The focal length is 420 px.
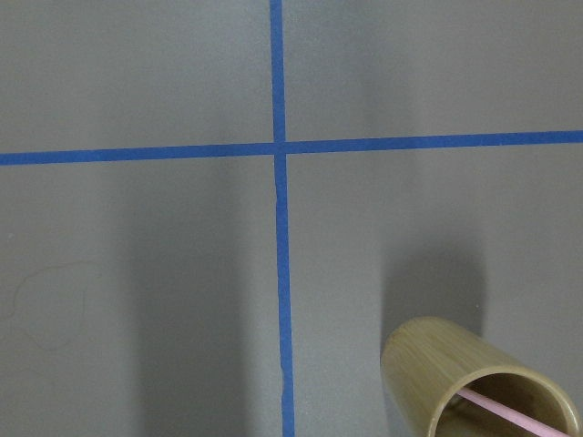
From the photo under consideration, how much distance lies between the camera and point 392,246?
34.7cm

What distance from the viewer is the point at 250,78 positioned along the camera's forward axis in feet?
1.146

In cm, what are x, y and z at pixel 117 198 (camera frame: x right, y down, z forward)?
(-14.6, -1.5, 35.2)

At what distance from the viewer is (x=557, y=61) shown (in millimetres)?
343

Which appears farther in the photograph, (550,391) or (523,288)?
(523,288)

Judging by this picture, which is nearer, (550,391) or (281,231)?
(550,391)

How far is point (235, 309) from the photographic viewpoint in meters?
0.350

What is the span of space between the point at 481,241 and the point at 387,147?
4.27 inches

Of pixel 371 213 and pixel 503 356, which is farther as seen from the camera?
pixel 371 213

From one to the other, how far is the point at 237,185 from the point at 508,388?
247 millimetres

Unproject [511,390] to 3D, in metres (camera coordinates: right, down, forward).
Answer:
(0.145, 0.115, 0.278)

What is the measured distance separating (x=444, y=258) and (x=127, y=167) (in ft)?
0.895

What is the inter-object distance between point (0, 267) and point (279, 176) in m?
0.248

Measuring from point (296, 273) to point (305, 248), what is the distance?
0.074 ft

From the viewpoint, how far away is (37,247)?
13.93 inches

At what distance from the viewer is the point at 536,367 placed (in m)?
0.343

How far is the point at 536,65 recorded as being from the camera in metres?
0.344

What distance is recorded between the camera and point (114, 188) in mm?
352

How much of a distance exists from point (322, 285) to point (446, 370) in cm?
13.2

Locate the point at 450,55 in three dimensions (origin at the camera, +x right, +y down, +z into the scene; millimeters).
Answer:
(130, -132, 345)

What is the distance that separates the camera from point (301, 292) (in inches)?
13.72
